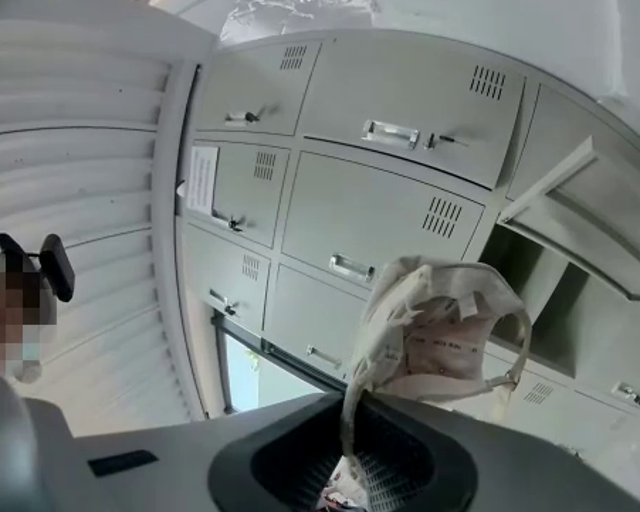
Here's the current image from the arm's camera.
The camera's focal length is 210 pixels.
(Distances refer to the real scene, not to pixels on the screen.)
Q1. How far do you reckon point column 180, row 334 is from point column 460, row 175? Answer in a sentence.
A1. A straight line from point column 180, row 334 to point column 460, row 175 would be 238.5cm long.

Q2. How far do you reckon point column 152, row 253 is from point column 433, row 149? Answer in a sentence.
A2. A straight line from point column 152, row 253 to point column 433, row 149 would be 206.5cm long.

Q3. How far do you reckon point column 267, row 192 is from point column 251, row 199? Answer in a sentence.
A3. A straight line from point column 267, row 192 to point column 251, row 199 would be 5.9cm long.

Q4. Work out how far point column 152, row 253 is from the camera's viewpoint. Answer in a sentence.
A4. From where the picture was taken, point column 152, row 253 is about 162.3cm away.

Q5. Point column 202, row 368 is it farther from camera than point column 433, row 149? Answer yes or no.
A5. yes

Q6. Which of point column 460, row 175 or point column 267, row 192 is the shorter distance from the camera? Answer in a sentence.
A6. In the comparison between point column 460, row 175 and point column 267, row 192, the closer to the camera is point column 460, row 175.

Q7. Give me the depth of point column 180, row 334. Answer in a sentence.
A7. Looking through the camera, point column 180, row 334 is about 185.0cm away.

